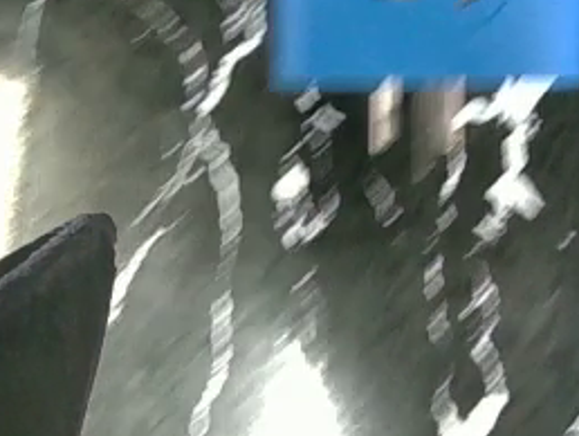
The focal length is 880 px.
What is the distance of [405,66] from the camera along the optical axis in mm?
160

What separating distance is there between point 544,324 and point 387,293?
0.140 feet

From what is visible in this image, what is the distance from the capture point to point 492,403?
23.8cm

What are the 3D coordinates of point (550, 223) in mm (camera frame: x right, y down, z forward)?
(68, 1, 225)

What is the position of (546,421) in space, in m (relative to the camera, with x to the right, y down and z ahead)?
(0.069, 0.055, 0.238)

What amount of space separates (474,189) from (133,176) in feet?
0.285

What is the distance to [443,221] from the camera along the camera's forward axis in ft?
0.743

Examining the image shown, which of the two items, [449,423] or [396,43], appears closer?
[396,43]

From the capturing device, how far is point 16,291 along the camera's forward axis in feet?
0.375

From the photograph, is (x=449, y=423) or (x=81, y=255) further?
(x=449, y=423)

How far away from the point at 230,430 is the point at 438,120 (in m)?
0.099

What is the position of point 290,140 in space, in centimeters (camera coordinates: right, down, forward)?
(0.1, -2.0, 22.3)

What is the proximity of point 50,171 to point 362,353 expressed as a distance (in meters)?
0.093

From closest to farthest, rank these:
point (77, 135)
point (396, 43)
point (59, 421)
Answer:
point (59, 421)
point (396, 43)
point (77, 135)

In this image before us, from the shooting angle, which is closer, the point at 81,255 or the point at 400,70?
the point at 81,255

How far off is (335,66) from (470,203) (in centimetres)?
7.8

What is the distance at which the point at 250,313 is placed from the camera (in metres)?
0.235

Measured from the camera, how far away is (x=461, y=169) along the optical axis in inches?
8.77

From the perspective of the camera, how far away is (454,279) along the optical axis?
0.230m

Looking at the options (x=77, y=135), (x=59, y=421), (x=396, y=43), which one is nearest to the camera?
(x=59, y=421)

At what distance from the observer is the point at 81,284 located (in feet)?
0.456

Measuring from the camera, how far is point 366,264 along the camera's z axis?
0.230 m

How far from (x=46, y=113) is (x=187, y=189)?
0.131 feet
